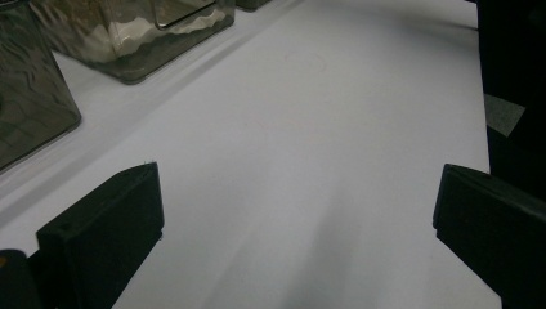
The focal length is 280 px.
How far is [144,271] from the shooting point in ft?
0.432

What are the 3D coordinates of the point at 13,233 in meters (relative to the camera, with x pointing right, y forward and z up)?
(-0.127, 0.136, -0.038)

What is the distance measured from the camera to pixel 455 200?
0.247 feet

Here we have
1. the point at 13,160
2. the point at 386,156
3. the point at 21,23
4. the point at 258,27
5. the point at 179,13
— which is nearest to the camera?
the point at 21,23

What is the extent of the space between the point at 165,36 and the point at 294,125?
0.125 m

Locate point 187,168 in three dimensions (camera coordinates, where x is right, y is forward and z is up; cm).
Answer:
(-5.3, 17.4, -0.8)

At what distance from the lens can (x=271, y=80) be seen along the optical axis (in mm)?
246

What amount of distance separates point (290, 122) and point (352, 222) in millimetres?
87

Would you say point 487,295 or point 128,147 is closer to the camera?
point 487,295

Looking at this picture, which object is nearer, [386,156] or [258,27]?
[386,156]

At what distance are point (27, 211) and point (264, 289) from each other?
0.420 ft

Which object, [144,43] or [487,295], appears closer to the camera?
[487,295]

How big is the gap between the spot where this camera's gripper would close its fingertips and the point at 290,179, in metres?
0.065

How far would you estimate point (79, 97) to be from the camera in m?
0.202

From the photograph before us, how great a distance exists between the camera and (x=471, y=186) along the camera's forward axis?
71 mm

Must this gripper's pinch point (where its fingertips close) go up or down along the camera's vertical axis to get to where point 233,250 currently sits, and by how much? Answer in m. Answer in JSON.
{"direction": "down", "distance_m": 0.042}

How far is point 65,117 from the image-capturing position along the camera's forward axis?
0.562ft

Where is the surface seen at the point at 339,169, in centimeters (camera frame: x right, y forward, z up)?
(4.5, 18.9, -1.0)

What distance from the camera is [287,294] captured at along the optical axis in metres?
0.133

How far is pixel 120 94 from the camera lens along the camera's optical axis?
209 mm

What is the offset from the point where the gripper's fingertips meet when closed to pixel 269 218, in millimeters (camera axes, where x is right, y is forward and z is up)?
(-11, 45, -28)

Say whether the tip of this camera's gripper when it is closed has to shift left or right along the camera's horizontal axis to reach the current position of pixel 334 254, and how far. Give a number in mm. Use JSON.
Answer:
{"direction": "right", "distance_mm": 23}

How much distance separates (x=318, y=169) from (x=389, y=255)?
0.066 meters

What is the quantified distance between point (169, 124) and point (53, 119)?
0.216 ft

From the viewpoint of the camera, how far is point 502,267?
0.213ft

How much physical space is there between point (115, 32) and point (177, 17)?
2.20 inches

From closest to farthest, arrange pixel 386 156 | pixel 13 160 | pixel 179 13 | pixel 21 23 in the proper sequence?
pixel 21 23 < pixel 13 160 < pixel 386 156 < pixel 179 13
